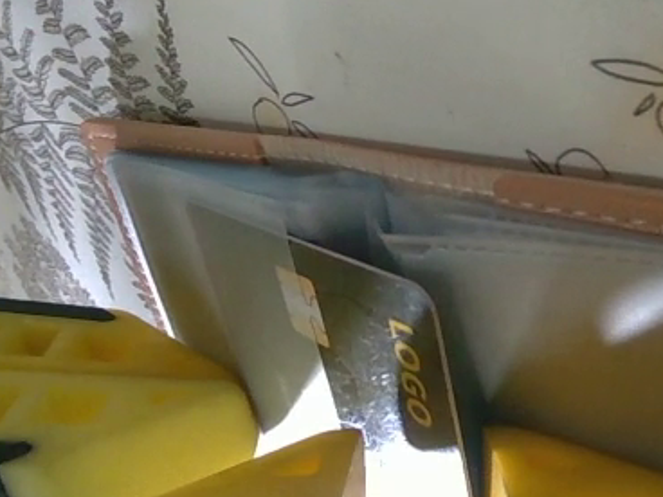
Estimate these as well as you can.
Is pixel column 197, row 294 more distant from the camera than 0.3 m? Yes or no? No.
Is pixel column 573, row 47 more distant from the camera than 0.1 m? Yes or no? No.
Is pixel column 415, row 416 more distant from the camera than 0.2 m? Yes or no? No.
